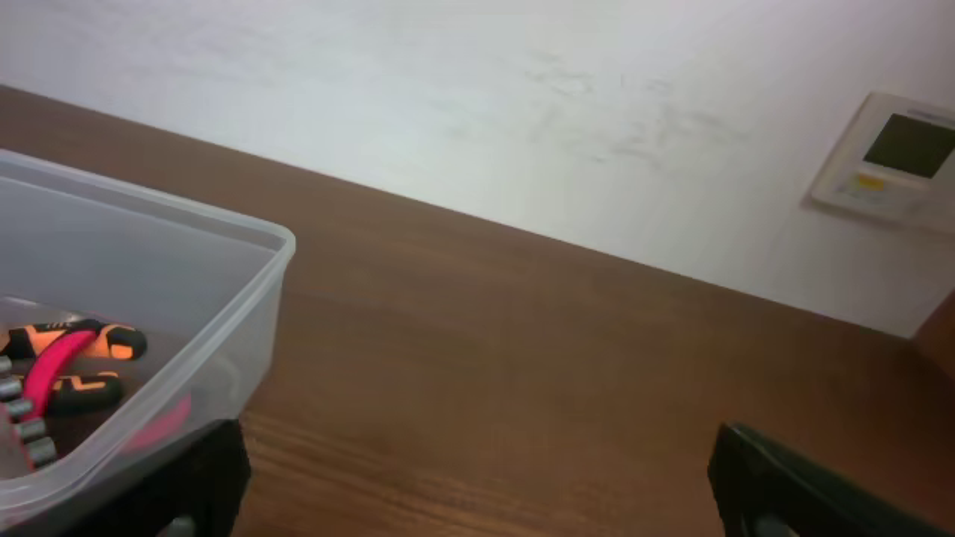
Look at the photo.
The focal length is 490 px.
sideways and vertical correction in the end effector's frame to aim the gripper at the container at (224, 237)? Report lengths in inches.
left: 5.8 in, then down: 1.2 in
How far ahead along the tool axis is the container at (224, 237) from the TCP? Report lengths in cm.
19.2 cm
